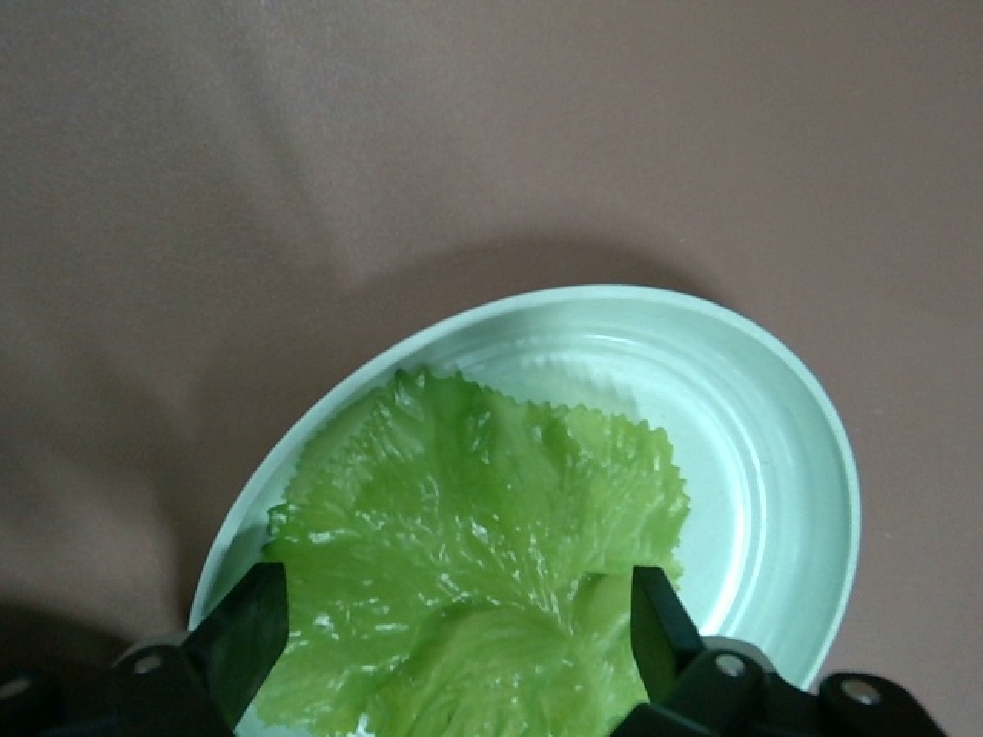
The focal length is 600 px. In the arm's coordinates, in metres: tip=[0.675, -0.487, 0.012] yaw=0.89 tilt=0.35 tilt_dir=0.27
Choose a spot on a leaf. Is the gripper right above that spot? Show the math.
Leaf: at (463, 584)
Spot straight below the gripper: (458, 600)
Gap right in the image: about -0.001 m
Gap up in the image: about 0.009 m
Image right, in the arm's axes = (cos(yaw), sin(yaw)) = (cos(0.89), sin(0.89)) = (0.629, 0.777)
Image up, in the arm's axes = (-sin(yaw), cos(yaw)) = (-0.777, 0.629)
Move = gap right * image right + gap up * image up = -0.001 * (0.629, 0.777) + 0.009 * (-0.777, 0.629) = (-0.008, 0.005) m
Target = tip + move = (0.675, -0.487) + (-0.008, 0.005) = (0.667, -0.482) m
Length of the move = sqrt((-0.008)^2 + 0.005^2) = 0.009 m
Lined up (within 0.02 m)? 0.009 < 0.02, so yes
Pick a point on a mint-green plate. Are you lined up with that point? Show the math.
Mint-green plate: at (768, 446)
Spot straight below the gripper: (458, 600)
Gap right in the image: about 0.101 m
Gap up in the image: about 0.030 m
Image right, in the arm's axes = (cos(yaw), sin(yaw)) = (cos(0.89), sin(0.89)) = (0.629, 0.777)
Image up, in the arm's axes = (-sin(yaw), cos(yaw)) = (-0.777, 0.629)
Move = gap right * image right + gap up * image up = 0.101 * (0.629, 0.777) + 0.030 * (-0.777, 0.629) = (0.040, 0.097) m
Target = tip + move = (0.675, -0.487) + (0.040, 0.097) = (0.715, -0.390) m
Length of the move = sqrt(0.040^2 + 0.097^2) = 0.105 m
Lined up (within 0.02 m)? 0.105 >= 0.02, so no
